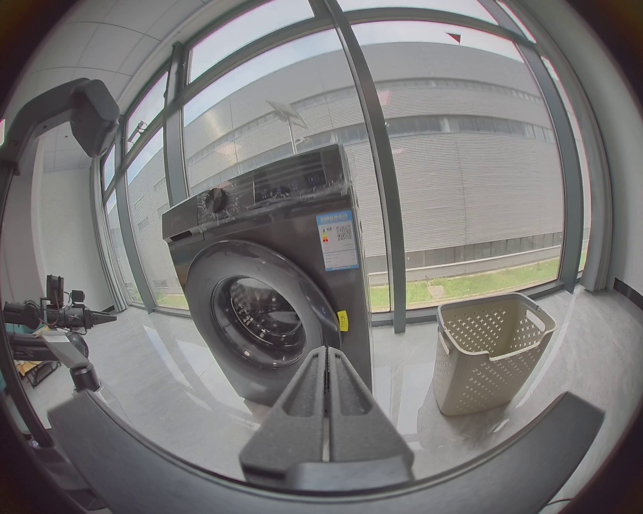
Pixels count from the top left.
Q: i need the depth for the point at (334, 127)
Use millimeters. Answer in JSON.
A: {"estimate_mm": 812}
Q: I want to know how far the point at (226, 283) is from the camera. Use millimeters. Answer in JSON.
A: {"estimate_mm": 438}
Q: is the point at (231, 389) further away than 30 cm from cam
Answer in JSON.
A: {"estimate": true}
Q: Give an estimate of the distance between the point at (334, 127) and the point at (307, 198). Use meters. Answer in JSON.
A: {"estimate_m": 0.790}
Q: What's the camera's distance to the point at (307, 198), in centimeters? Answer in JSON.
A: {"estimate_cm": 30.4}
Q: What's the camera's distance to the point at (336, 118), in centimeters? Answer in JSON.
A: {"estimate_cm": 79.6}
